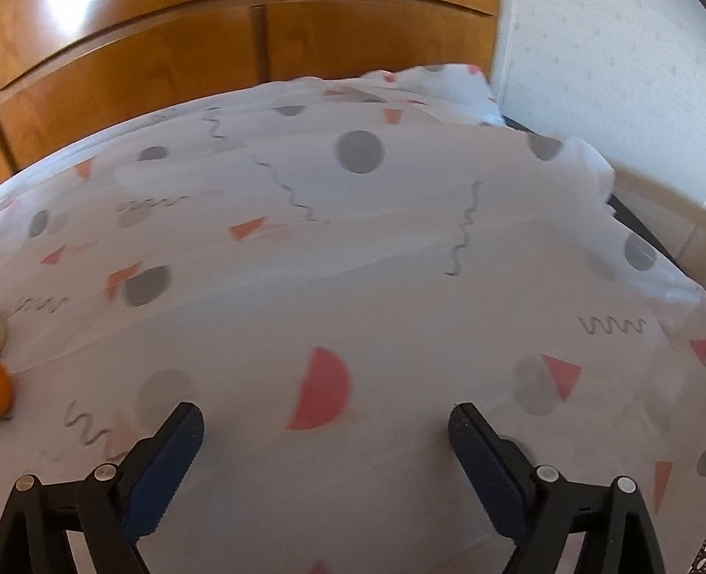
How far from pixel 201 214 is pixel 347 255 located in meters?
0.109

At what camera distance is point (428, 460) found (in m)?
0.105

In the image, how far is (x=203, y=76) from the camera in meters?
0.312

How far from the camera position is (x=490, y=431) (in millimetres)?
88

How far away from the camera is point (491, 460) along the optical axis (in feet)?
0.252

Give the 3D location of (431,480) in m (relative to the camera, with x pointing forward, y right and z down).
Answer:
(0.099, 0.030, 0.069)

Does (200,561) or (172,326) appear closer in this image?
(200,561)

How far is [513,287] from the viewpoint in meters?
0.166

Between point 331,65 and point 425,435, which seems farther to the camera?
point 331,65

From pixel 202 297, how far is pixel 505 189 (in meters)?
0.203

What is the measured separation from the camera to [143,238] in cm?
18.3

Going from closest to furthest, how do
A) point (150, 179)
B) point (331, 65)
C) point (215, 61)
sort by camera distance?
point (150, 179) < point (215, 61) < point (331, 65)

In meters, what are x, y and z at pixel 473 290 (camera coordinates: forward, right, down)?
(0.162, 0.064, 0.001)

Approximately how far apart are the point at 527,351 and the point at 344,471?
103mm

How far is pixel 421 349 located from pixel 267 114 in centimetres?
24.5

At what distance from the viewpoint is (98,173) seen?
0.218 m

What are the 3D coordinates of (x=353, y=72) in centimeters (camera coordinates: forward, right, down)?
(38.3, 0.7, -30.4)

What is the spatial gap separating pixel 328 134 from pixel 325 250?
0.287 ft

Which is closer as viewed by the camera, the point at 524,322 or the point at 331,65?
the point at 524,322

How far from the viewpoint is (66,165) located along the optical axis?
24.8cm

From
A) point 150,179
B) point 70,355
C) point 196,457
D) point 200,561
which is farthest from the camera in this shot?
point 150,179

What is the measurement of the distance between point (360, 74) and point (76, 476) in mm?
510

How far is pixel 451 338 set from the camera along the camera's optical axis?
0.468ft
